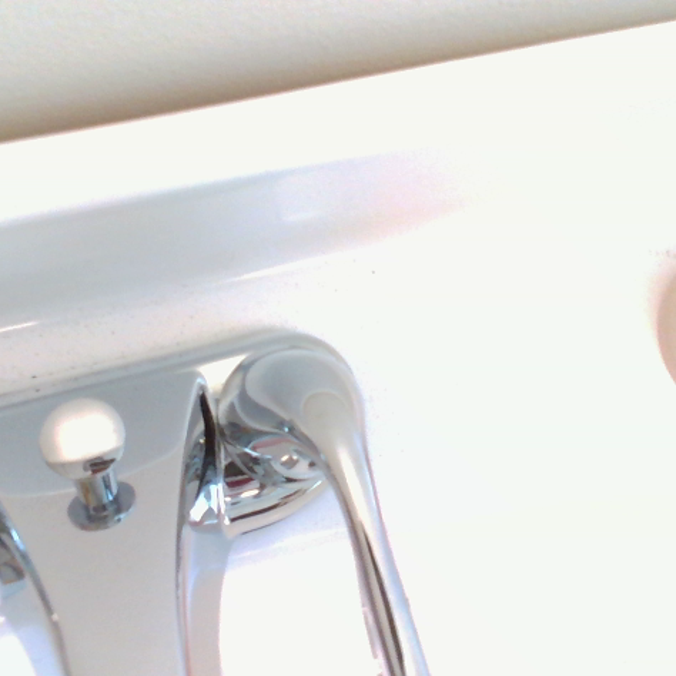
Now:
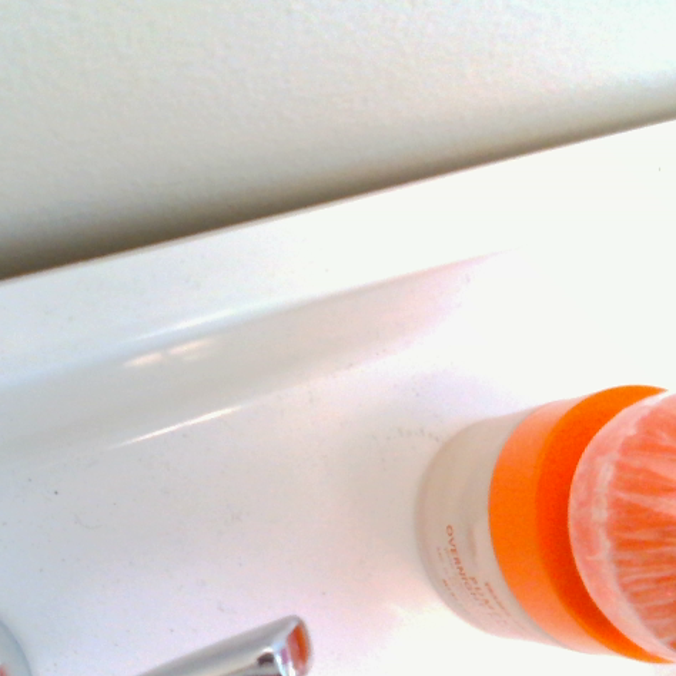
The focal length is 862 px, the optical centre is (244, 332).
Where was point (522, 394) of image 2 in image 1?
out of view
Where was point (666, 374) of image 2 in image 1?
out of view
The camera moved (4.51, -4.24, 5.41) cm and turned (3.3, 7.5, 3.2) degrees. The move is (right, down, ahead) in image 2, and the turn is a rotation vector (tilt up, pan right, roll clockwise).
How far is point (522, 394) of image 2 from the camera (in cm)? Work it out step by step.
Match in image 1: out of view, so can't triangulate
Depth by eye ≈ 23.8 cm
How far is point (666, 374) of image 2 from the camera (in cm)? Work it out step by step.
Match in image 1: out of view, so can't triangulate
Depth by eye ≈ 25.1 cm
